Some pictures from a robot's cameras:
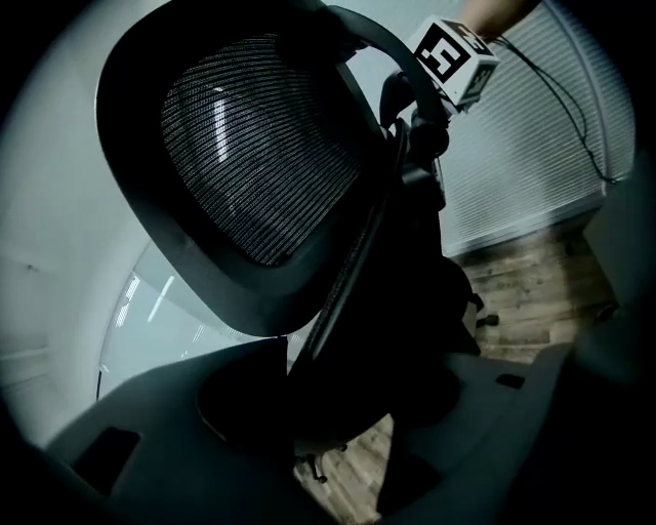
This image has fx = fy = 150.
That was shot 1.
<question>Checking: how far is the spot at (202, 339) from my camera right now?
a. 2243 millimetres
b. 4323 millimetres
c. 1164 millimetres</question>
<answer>c</answer>
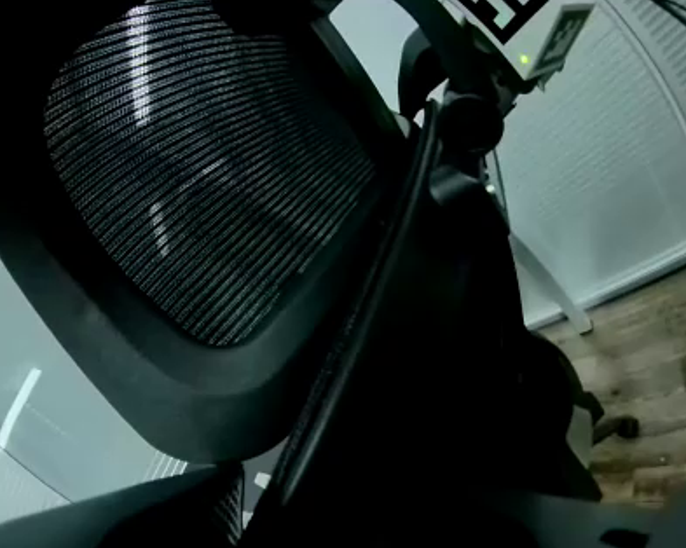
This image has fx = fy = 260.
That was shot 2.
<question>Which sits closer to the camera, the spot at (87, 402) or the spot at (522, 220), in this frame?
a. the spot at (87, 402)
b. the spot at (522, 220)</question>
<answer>a</answer>
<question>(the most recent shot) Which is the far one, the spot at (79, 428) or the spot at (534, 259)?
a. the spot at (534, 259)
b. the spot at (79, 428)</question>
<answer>a</answer>
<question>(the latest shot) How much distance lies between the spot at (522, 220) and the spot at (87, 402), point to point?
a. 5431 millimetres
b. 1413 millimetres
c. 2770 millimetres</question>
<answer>b</answer>
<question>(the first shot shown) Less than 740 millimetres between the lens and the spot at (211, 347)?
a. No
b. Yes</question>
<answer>a</answer>
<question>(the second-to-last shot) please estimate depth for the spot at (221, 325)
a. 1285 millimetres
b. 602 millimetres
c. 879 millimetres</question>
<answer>a</answer>
